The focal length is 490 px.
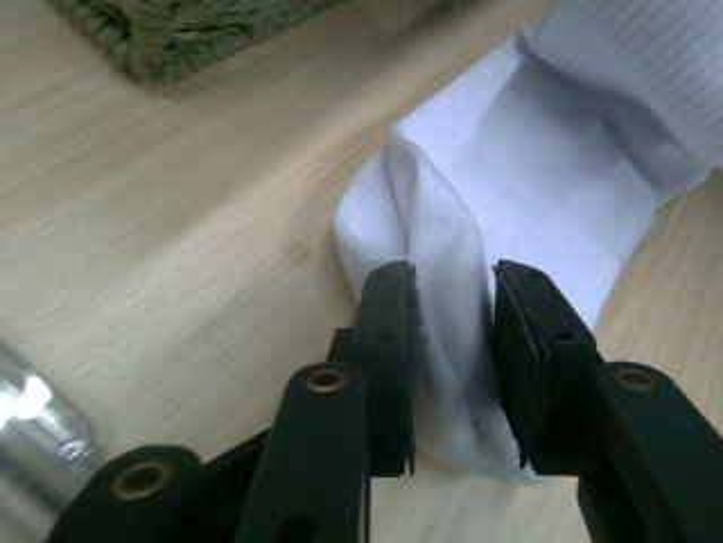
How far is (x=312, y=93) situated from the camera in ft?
0.44

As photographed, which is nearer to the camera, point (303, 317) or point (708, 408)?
point (303, 317)

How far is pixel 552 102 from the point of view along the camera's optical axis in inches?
6.62

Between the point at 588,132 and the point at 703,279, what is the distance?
0.249 feet

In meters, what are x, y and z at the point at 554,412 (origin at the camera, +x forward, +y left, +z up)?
(0.072, -0.029, -0.021)

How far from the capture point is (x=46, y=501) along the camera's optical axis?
0.267ft

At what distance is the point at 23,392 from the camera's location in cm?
8.6

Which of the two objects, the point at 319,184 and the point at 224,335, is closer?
the point at 224,335

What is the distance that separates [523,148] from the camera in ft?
0.52

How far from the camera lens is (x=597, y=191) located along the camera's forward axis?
165mm

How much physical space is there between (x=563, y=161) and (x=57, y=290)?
0.487 feet

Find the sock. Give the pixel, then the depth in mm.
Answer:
(538, 193), 154 mm

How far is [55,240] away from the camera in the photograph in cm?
9.7

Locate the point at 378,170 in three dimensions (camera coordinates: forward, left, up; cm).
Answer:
(12.0, -0.4, 2.5)

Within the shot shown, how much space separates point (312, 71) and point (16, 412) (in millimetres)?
103

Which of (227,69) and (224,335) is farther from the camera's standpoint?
(227,69)

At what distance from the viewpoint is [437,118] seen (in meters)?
0.14

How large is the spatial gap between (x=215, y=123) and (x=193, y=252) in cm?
3.4
